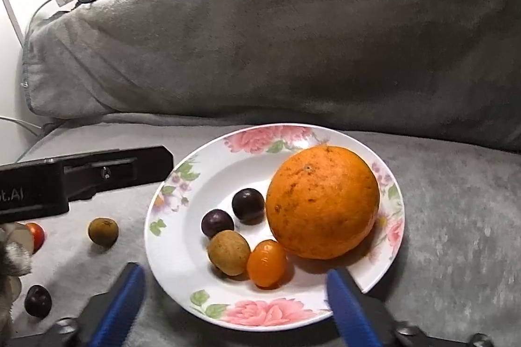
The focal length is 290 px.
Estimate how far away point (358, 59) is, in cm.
22.1
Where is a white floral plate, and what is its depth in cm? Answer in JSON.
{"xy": [185, 235], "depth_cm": 20.7}
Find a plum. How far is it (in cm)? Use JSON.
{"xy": [37, 300], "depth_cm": 18.4}
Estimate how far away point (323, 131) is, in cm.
23.5
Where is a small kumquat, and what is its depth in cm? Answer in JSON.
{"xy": [268, 264], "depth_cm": 16.8}
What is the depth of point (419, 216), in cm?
18.5
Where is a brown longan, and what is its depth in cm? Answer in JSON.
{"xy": [228, 252], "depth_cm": 17.6}
